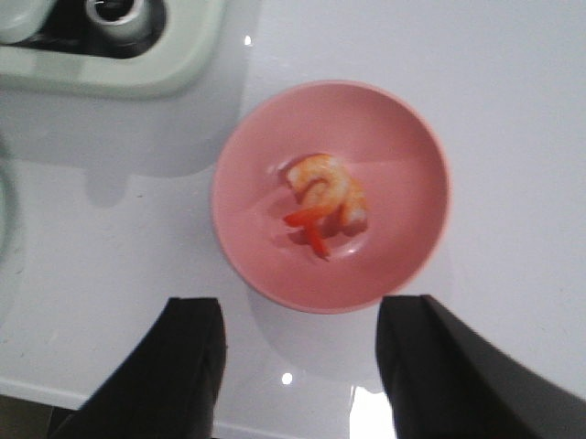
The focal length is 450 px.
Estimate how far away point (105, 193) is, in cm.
32.4
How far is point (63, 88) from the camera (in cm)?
29.1
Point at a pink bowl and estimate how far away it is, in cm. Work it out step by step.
Position in the image: (351, 121)
Opposite edges: (241, 274), (419, 118)
Size in the image = √((419 - 241)² + (274 - 118)²) = 237 px
Real size ≈ 13.6 cm
Depth = focal length · real size / size in the image = 450 · 13.6 / 237 = 25.8 cm
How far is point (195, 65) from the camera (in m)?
0.286
